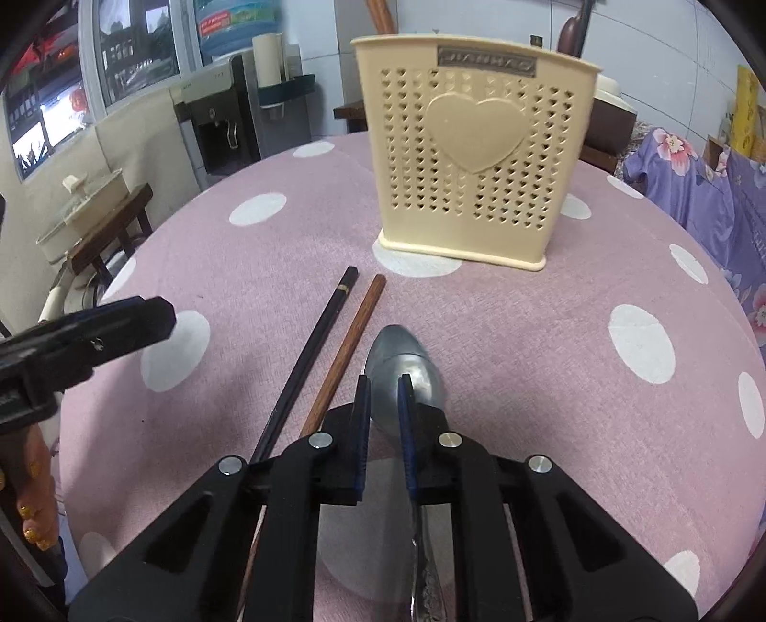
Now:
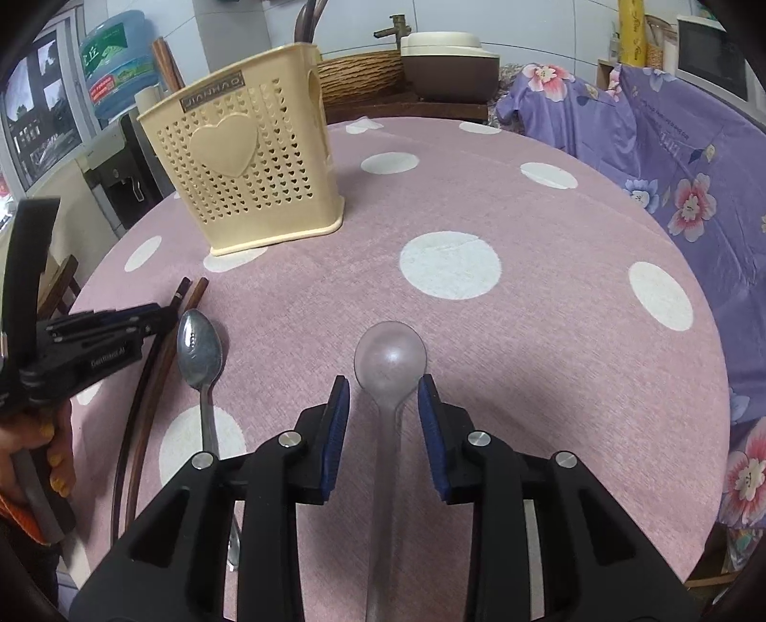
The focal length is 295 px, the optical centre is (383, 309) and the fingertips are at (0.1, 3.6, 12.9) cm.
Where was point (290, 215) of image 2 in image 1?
[504, 237]
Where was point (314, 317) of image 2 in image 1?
[544, 373]
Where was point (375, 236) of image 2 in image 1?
[582, 292]
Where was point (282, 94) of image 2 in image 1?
[569, 112]
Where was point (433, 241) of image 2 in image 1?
[630, 316]
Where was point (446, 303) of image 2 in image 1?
[646, 385]
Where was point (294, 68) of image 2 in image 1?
[589, 92]
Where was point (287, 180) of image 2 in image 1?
[525, 202]
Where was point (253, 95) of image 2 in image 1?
[540, 95]
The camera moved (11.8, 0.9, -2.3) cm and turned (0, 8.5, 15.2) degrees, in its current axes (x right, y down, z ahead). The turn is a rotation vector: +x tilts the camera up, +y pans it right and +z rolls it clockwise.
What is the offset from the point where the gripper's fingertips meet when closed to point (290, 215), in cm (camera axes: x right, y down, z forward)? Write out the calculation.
Match in image 1: (504, 237)
Lens distortion: too large to triangulate
Depth: about 22.2 cm
Right of the camera: about -7.5 cm
Down from the camera: about -7.6 cm
From the fingertips = (right, down, depth) - fingertips = (-7.5, -7.6, 22.2) - (0.1, 3.6, 12.9) = (-7.6, -11.2, 9.3) cm
Between the fingers? no
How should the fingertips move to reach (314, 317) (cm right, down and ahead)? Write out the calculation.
Match in image 1: (544, 373)
Lens distortion: too large to triangulate
Depth: about 18.0 cm
Right of the camera = (x - centre x) * depth / focal length = (314 - 383) * 18.0 / 295 = -4.2 cm
Down from the camera = (y - centre y) * depth / focal length = (317 - 309) * 18.0 / 295 = 0.5 cm
From the fingertips = (right, down, depth) - fingertips = (-4.2, 0.5, 18.0) - (0.1, 3.6, 12.9) = (-4.3, -3.1, 5.1) cm
Between the fingers? no
